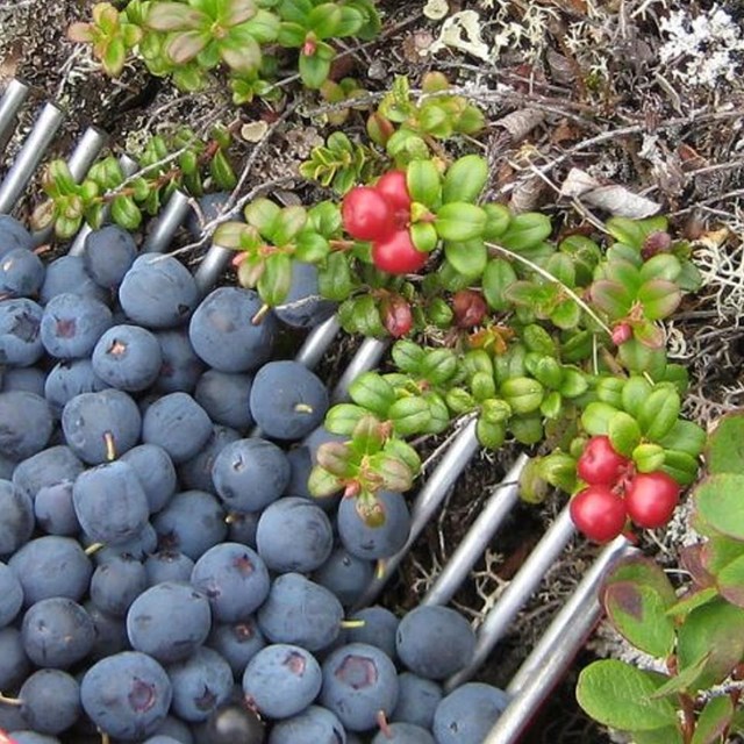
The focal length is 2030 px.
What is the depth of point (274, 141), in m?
0.289
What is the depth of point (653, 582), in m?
0.240
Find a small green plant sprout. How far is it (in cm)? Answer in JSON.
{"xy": [134, 191], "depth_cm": 28.4}
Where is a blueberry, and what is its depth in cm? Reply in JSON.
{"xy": [127, 695], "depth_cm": 24.9}
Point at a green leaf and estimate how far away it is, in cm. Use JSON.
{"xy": [623, 696], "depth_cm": 22.8}
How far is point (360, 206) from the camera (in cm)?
24.2
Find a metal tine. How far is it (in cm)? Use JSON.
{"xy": [428, 503], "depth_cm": 27.8}
